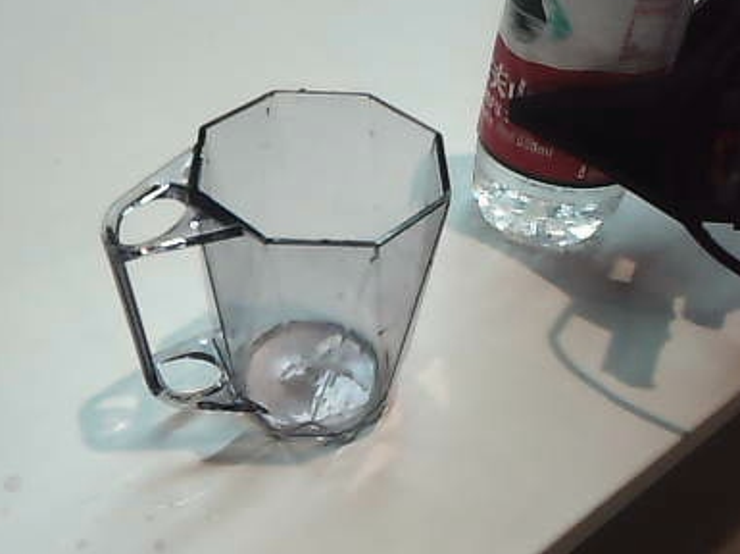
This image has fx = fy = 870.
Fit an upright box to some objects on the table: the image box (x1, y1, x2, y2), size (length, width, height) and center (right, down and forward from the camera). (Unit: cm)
clear plastic mug: [102, 90, 450, 439], [10.2, 6.3, 10.3], [-3.1, 0.2, 29.4] cm

